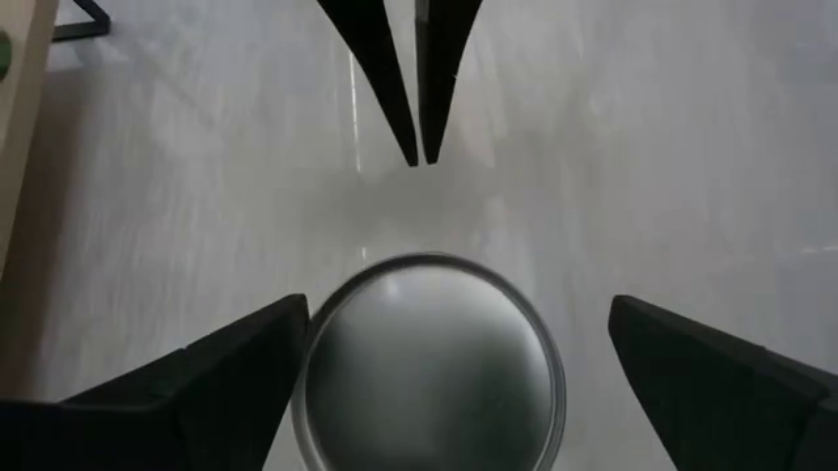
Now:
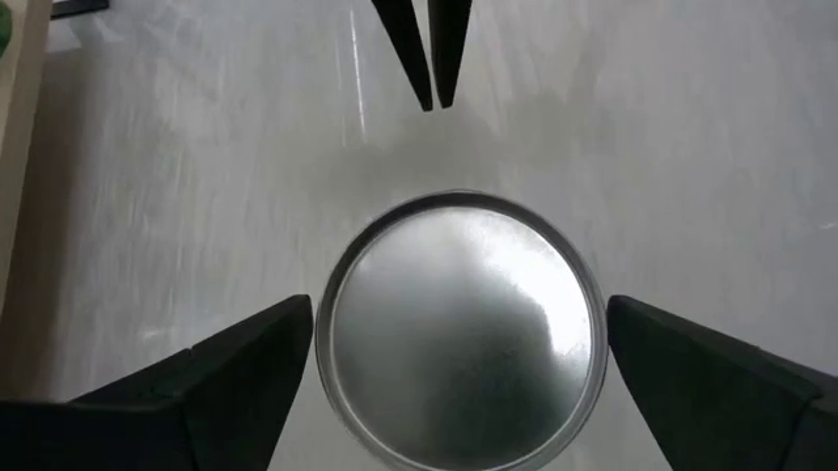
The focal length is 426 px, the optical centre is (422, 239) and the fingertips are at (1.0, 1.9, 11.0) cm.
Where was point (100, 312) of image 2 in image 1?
[85, 340]
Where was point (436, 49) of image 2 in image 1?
[423, 102]
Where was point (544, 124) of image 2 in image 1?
[534, 159]
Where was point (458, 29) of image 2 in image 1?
[445, 87]
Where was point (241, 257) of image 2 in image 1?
[231, 285]
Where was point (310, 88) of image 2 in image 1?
[308, 120]
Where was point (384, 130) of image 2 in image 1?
[379, 163]
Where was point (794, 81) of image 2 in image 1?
[770, 121]
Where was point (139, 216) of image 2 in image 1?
[131, 240]
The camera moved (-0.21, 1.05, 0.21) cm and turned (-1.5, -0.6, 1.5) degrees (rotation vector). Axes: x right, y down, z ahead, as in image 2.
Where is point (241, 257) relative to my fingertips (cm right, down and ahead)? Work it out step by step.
Same point in image 1: (231, 285)
Lens distortion: small
With the camera's turn undone = (231, 285) rotated by (1.5, 0.6, -1.5) degrees = (238, 278)
Parallax in y = 278 − 257 = 21 px
Pixels from centre = 278 − 239 = 39 px
Depth = (focal length × move down − pixels from centre × move ahead) ÷ parallax = (426 × 1.05 − 39 × 0.21) ÷ 21 = (447.3 − 8.19) ÷ 21 = 439.11 ÷ 21 = 20.9 cm
Right of the camera = (x − centre x) × depth ÷ focal length = (241 − 422) × 20.9 ÷ 426 = -8.9 cm
Down from the camera = (y − centre y) × depth ÷ focal length = (257 − 239) × 20.9 ÷ 426 = 0.9 cm
From the fingertips = (right, down, depth) − fingertips = (-8.9, 0.9, 20.9) − (1.0, 1.9, 11.0) = (-9.9, -1.0, 9.9) cm
Would the fingertips close on that exact spot? no
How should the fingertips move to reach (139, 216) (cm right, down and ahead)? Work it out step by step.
Same point in image 1: (131, 240)
Lens distortion: small
With the camera's turn undone = (131, 240) rotated by (1.5, 0.6, -1.5) degrees = (137, 236)
Parallax in y = 236 − 216 = 20 px
Pixels from centre = 236 − 239 = -3 px
Depth = (focal length × move down − pixels from centre × move ahead) ÷ parallax = (426 × 1.05 − (-3) × 0.21) ÷ 20 = (447.3 − (-0.63)) ÷ 20 = 447.93 ÷ 20 = 22.4 cm
Right of the camera ≈ -15.1 cm
Down from the camera ≈ -1.2 cm
From the fingertips = (right, down, depth) − fingertips = (-15.1, -1.2, 22.4) − (1.0, 1.9, 11.0) = (-16.1, -3.1, 11.4) cm
Would the fingertips close on that exact spot? no
